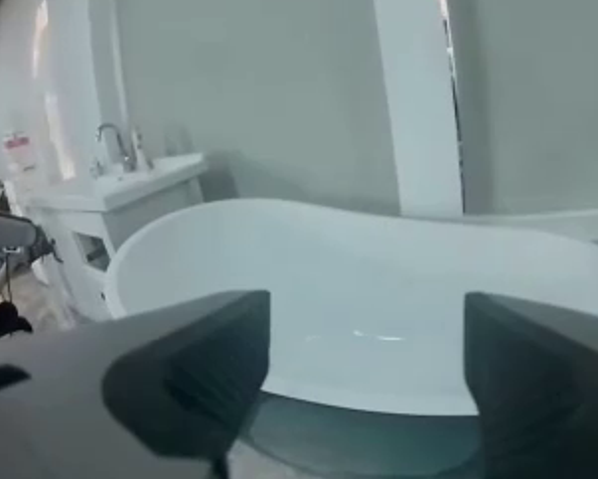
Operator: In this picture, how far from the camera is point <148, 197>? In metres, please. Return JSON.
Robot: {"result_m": 1.095}
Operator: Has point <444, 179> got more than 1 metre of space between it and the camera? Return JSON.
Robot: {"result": false}
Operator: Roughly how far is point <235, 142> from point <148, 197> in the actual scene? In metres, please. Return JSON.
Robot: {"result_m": 0.476}
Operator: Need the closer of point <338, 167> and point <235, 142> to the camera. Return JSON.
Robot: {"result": "point <338, 167>"}
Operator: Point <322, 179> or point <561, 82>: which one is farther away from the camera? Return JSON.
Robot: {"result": "point <322, 179>"}
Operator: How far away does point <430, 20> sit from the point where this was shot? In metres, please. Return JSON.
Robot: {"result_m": 0.655}
